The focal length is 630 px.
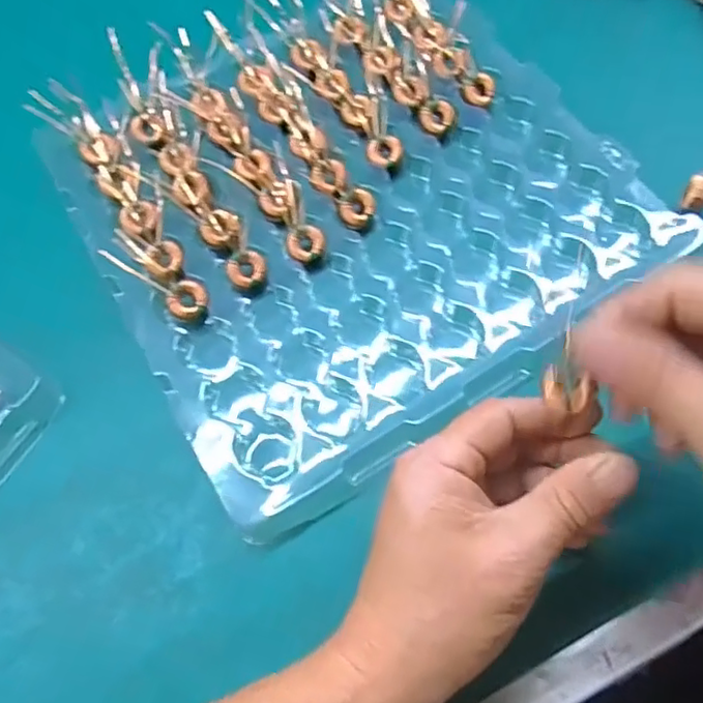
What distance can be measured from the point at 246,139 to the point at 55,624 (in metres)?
0.279

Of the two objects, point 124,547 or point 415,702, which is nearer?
point 415,702

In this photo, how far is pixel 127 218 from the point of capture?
1.194 ft

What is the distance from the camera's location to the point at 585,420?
0.879 feet

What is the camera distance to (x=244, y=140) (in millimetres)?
382

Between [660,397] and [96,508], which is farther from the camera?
[96,508]

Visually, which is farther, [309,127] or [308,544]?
[309,127]

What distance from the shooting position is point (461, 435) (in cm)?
25.2

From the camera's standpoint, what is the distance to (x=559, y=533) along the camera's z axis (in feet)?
0.760

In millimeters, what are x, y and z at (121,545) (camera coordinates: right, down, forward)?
(-111, 94, 313)

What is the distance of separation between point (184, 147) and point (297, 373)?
6.25 inches

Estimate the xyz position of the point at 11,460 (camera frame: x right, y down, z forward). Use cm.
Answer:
(-17.3, 5.5, 33.0)

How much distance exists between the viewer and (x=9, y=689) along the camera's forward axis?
296mm

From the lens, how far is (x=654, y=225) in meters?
0.342

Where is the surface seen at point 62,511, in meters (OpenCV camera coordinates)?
(-0.144, 0.080, 0.322)

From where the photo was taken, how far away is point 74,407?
0.338 meters

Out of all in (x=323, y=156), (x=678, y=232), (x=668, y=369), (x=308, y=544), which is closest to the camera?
(x=668, y=369)

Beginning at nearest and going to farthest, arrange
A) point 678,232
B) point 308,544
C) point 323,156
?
point 308,544
point 678,232
point 323,156

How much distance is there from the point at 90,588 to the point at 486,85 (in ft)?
1.171

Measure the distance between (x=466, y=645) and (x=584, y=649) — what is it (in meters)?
0.079

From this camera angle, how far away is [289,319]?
348 mm

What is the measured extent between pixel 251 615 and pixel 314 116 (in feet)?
0.927

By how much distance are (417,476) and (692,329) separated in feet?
0.370
